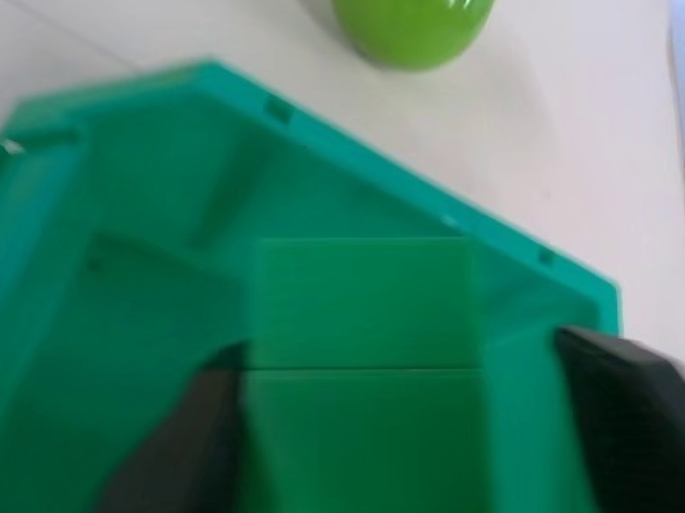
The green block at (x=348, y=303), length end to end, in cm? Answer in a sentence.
Measured end to end, the green block at (x=348, y=303) is approximately 3.4 centimeters.
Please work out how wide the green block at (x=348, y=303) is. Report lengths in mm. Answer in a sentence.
The width of the green block at (x=348, y=303) is 20 millimeters.
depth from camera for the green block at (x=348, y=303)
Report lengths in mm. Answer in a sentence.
Seen from the camera, the green block at (x=348, y=303) lies at a depth of 84 millimeters.
